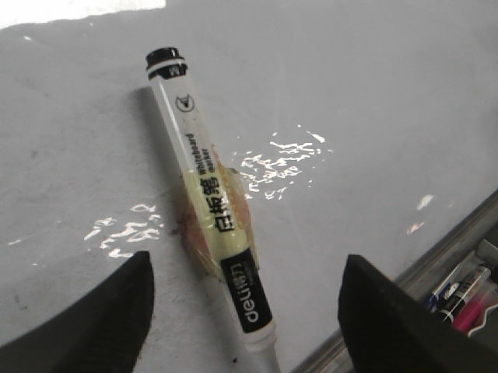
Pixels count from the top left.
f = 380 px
Input: how far till the fingertips are even with the marker at pixel [230, 262]
Reply in plain English.
Output: Only counting the approach direction, the marker at pixel [230, 262] is forward of the fingertip plane by 20 millimeters.
Input: sideways offset the marker at pixel [230, 262] vs gripper
Reply in plain English.
Output: Lining my fingers up with the marker at pixel [230, 262] takes a sideways move of 6 millimeters left.
